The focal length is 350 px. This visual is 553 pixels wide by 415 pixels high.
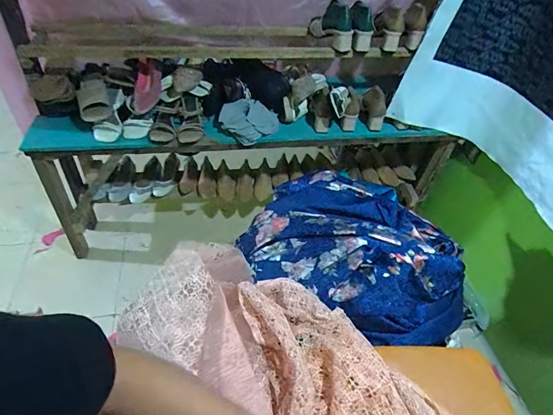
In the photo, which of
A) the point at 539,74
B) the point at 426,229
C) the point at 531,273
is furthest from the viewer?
the point at 531,273

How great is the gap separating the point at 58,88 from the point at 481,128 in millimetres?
1419

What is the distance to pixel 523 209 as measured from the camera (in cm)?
124.6

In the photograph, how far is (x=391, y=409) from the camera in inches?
21.44

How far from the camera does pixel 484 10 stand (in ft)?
3.498

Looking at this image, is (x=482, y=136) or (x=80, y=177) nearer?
(x=482, y=136)

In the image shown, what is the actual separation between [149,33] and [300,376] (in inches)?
43.57

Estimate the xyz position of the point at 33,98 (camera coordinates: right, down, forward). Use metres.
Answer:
(-0.745, -0.333, 1.084)

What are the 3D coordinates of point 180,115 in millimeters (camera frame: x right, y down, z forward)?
(-332, -320, 1225)

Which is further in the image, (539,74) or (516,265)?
(516,265)

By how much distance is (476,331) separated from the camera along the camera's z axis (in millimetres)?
1420

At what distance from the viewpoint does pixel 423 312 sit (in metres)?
0.727

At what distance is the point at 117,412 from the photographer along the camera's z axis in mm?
322

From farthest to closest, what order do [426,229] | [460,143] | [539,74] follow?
1. [460,143]
2. [539,74]
3. [426,229]

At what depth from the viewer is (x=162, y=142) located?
1157mm

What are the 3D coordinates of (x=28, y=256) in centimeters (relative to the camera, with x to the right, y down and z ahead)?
(-108.6, 21.5, 154.6)

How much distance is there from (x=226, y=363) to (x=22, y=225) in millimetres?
1631

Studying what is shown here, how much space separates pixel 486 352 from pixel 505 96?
96.6 centimetres

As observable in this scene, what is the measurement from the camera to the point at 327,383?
22.62 inches

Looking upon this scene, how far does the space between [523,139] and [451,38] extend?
15.75 inches

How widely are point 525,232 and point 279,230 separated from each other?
3.124 ft

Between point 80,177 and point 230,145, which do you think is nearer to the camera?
point 230,145

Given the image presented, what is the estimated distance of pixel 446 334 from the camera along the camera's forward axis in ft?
2.595
